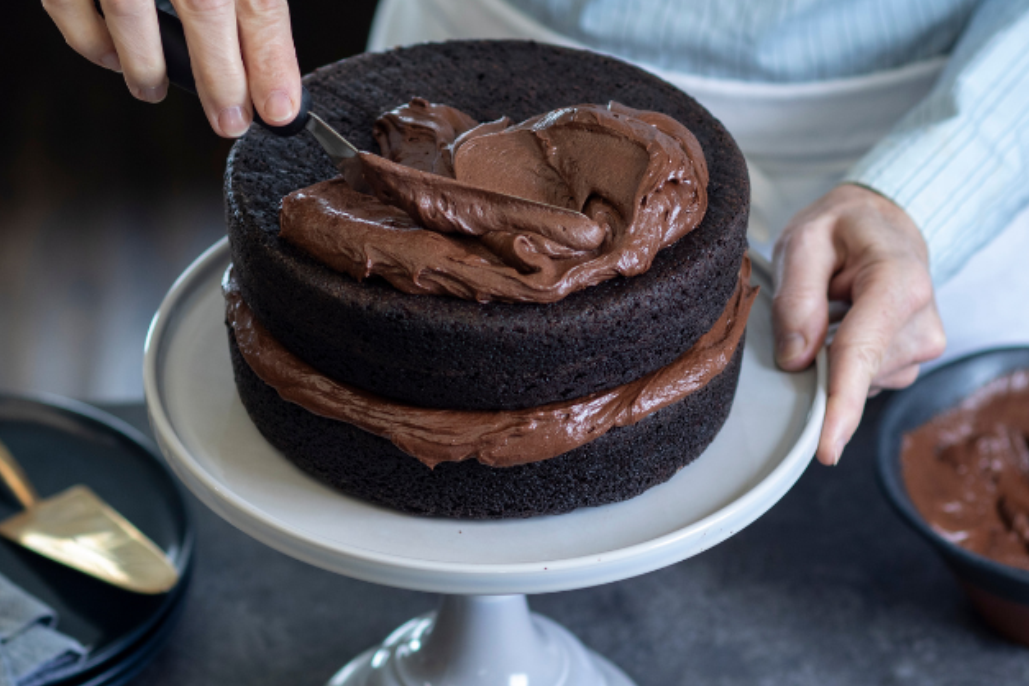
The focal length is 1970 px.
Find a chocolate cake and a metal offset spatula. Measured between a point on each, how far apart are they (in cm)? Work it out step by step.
Chocolate cake: at (491, 283), depth ≈ 72.0 cm
Metal offset spatula: at (373, 164), depth ≈ 74.4 cm
Difference in the image plane ≈ 6.4 cm
Depth difference = 74.4 − 72.0 = 2.4 cm
Total distance = √(difference in the image plane² + depth difference²) = √(6.4² + 2.4²) = 6.8 cm
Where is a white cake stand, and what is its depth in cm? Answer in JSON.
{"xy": [475, 663], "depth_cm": 87.3}
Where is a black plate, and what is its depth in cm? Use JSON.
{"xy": [56, 468], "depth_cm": 101.4}
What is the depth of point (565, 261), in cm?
73.0
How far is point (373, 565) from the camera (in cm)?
72.2
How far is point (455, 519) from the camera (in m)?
0.768
